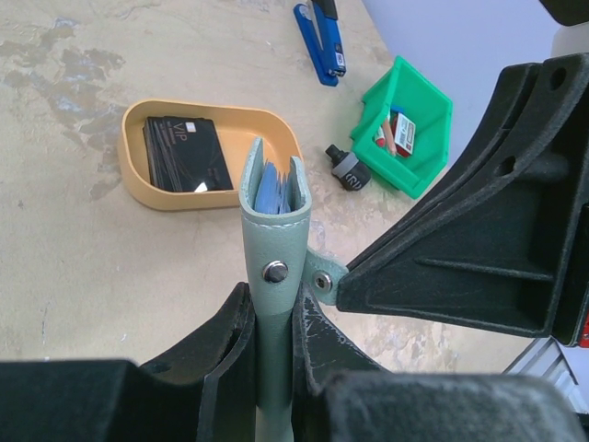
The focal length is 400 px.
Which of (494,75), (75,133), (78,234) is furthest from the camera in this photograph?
(494,75)

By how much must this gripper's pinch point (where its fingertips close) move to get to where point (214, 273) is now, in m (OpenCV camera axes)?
(-0.071, 0.025, 0.238)

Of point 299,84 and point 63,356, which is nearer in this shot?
point 63,356

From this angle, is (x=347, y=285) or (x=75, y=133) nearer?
(x=347, y=285)

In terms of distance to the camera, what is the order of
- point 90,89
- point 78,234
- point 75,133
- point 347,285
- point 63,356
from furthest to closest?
point 90,89, point 75,133, point 78,234, point 63,356, point 347,285

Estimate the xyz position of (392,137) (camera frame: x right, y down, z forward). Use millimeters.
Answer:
(141, -119, 566)

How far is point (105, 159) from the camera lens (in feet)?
1.218

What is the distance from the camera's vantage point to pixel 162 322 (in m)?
0.343

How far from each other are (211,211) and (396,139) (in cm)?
33.2

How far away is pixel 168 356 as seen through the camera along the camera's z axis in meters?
0.078

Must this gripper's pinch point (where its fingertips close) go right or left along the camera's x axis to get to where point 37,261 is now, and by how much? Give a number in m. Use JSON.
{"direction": "left", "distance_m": 0.196}

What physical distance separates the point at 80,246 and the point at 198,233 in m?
0.105

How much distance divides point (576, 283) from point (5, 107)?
423mm

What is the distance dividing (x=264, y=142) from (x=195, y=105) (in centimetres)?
10.1

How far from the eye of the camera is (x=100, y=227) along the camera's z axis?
346 millimetres

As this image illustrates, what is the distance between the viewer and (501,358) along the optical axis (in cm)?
57.4

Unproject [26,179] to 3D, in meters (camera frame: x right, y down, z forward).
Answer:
(-0.224, -0.035, 0.329)

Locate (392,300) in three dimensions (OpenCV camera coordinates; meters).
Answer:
(0.039, 0.032, 0.158)

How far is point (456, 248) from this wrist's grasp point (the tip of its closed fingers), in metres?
0.070

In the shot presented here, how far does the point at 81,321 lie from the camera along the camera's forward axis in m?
0.311

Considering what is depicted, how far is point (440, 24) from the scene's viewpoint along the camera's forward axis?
0.687 metres

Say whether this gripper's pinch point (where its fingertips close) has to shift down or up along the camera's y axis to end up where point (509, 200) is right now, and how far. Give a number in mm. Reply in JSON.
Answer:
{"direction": "up", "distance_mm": 34}

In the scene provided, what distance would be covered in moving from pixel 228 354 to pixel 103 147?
0.352 metres

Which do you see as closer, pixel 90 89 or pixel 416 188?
pixel 90 89

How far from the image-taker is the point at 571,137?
0.132 meters

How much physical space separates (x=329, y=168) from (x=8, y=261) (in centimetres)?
36.6

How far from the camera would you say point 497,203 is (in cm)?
14.6
